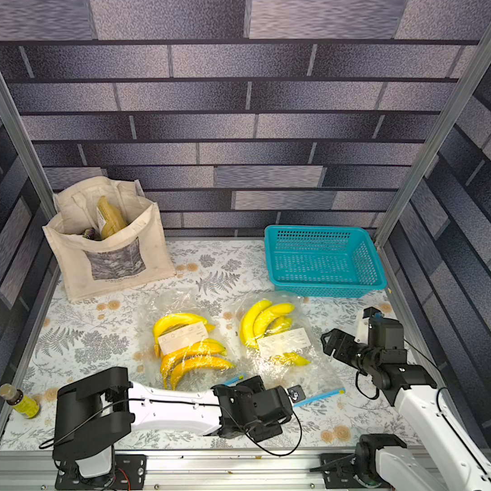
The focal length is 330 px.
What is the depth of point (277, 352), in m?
0.886
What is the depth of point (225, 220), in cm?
121.5
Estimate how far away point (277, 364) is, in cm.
87.0
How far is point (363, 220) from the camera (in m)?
1.222
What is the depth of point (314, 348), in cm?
93.2
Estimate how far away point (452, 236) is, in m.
0.900
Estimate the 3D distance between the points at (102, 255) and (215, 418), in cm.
53.3
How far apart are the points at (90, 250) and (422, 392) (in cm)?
78.4
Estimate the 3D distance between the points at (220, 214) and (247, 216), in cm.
10.4
